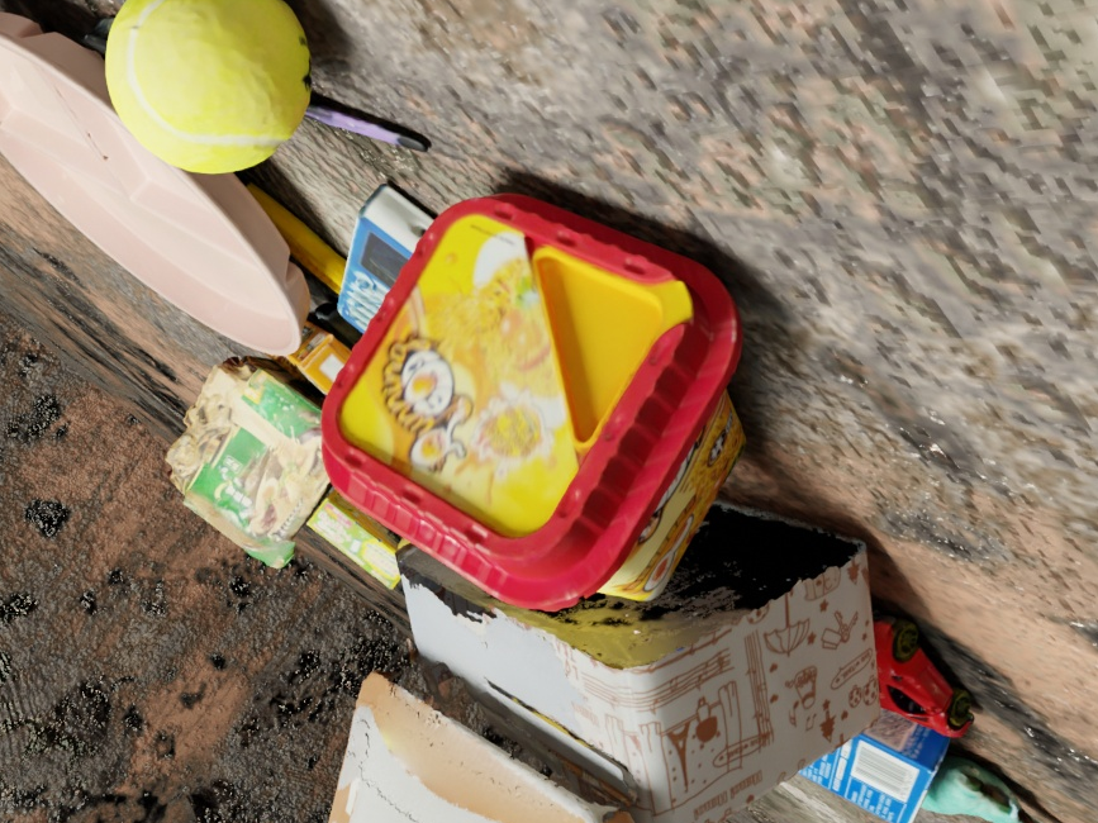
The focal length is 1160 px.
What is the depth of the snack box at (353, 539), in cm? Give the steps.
Edge pixels: (313, 512), (399, 580)
True size ≈ 9.3 cm
Size in the image = √((399 - 313)² + (580 - 512)²) = 110 px
Distance = focal length × true size / size in the image = 1160 × 9.3 / 110 = 98.1 cm
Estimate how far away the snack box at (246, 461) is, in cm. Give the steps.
Edge pixels: (293, 375), (210, 524)
True size ≈ 12.3 cm
Size in the image = √((293 - 210)² + (524 - 375)²) = 171 px
Distance = focal length × true size / size in the image = 1160 × 12.3 / 171 = 83.4 cm
